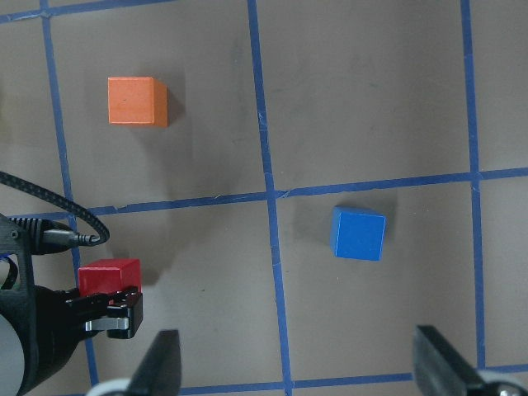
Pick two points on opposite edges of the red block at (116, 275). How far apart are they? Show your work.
Actual size ≈ 6.5 cm
Opposite edges: (78, 279), (140, 273)
Apparent size = √((140 − 78)² + (279 − 273)²) = 62 px
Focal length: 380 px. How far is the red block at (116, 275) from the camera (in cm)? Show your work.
Distance from the camera = focal length × actual size ÷ apparent size = 380 × 6.5 ÷ 62 = 39.8 cm
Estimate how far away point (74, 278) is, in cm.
47.6
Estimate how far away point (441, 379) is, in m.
0.121
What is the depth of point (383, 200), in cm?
44.9
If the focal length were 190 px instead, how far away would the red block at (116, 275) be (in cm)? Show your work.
Distance from the camera = focal length × actual size ÷ apparent size = 190 × 6.5 ÷ 62 = 19.9 cm
